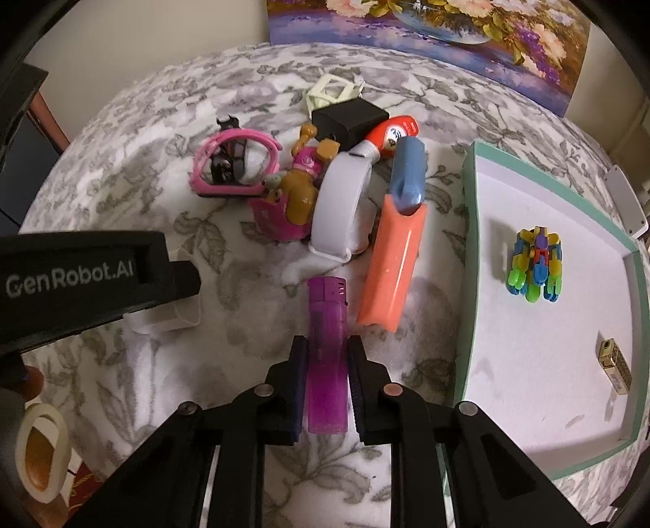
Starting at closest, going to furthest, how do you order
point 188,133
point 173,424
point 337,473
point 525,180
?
point 173,424
point 337,473
point 525,180
point 188,133

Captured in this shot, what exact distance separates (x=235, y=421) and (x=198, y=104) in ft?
1.02

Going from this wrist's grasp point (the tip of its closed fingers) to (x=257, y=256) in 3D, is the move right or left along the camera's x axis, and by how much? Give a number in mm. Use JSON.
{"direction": "left", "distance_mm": 42}

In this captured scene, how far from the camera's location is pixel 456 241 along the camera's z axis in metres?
0.15

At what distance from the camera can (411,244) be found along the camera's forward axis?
0.12 m

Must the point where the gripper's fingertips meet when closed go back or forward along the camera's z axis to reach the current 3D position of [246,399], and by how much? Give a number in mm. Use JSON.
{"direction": "back", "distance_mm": 58}

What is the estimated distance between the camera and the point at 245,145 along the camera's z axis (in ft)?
0.53

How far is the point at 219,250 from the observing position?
15.4 cm

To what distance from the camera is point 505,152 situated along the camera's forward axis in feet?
0.45

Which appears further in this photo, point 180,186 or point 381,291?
point 180,186

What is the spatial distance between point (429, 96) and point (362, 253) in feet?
0.75

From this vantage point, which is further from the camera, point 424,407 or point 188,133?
point 188,133

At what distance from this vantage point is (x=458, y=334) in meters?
0.13

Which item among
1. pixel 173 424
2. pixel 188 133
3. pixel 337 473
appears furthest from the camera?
pixel 188 133

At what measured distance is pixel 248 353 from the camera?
130 mm

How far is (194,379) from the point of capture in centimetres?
12.5

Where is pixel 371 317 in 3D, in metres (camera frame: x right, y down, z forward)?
(0.023, 0.018, 0.118)

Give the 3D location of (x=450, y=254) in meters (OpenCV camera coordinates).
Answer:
(0.081, -0.016, 0.145)

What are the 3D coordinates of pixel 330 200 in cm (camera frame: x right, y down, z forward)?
(0.3, -3.7, 11.3)

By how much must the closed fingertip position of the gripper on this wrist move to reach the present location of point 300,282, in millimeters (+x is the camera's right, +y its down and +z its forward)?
(-14, -35, 14)

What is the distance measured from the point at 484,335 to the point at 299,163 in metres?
0.15

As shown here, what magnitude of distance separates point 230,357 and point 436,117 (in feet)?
0.89

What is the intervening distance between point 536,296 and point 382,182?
13.5 cm

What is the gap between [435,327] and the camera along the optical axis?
130 mm

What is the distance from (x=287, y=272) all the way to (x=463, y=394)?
0.376 feet

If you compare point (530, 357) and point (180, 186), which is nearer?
point (530, 357)

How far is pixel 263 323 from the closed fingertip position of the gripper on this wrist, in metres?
0.04
